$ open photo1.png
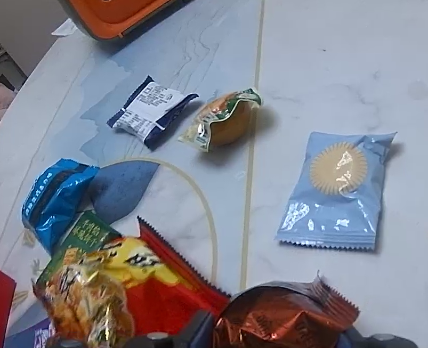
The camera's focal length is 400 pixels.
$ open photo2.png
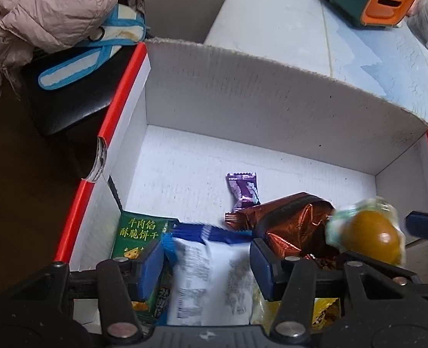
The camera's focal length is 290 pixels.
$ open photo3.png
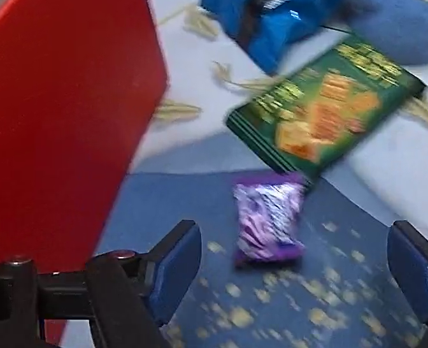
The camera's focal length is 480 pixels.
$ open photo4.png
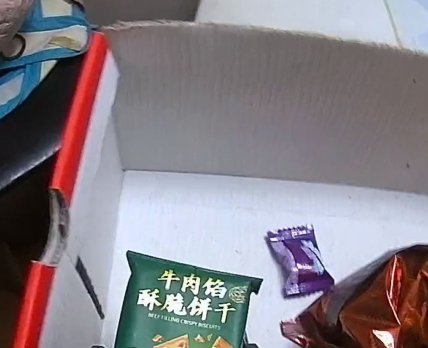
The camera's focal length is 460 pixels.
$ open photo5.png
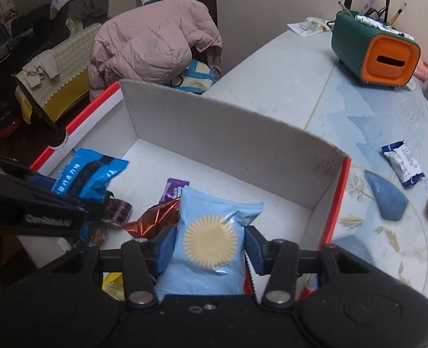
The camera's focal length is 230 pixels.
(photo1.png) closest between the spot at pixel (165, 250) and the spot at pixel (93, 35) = spot at pixel (165, 250)
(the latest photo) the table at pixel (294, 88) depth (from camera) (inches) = 16.1
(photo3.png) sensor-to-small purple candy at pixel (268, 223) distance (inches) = 7.2
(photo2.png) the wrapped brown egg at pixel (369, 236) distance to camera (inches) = 6.1
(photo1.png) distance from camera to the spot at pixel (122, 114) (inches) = 15.3
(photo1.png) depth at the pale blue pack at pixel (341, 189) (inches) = 8.7
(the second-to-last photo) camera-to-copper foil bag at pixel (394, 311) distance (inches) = 7.0
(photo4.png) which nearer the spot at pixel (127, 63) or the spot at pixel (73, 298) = spot at pixel (73, 298)
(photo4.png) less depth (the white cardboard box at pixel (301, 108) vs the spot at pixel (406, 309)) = spot at pixel (406, 309)
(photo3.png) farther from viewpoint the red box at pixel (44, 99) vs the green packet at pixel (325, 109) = green packet
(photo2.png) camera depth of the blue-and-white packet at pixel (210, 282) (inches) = 5.9
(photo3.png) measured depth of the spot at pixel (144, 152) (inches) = 8.8
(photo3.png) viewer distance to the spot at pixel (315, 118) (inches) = 8.1
